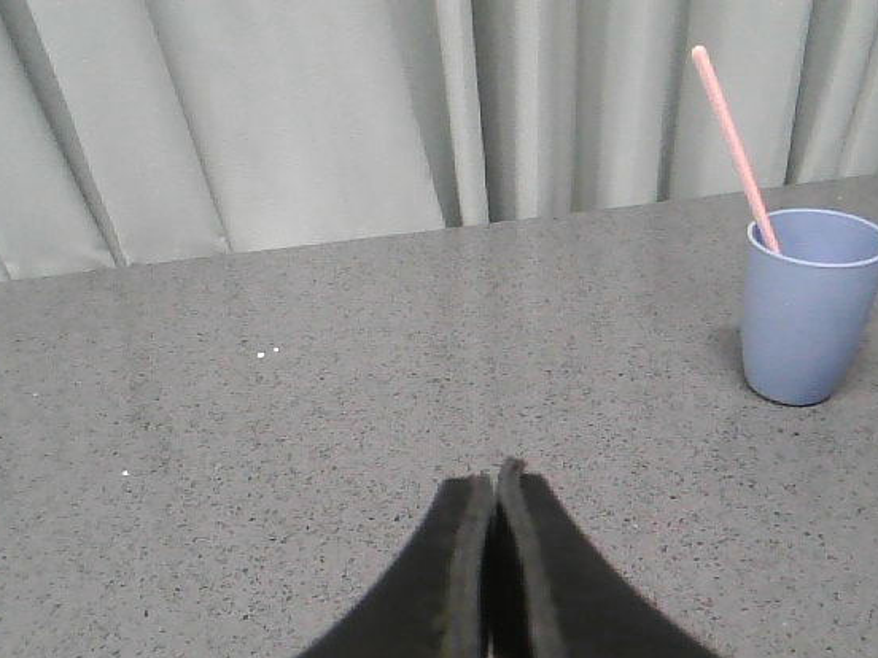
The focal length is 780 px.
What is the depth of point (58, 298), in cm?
64.8
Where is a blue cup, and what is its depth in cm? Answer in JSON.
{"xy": [810, 294], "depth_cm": 43.5}
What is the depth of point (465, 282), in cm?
64.7
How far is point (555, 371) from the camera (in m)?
0.534
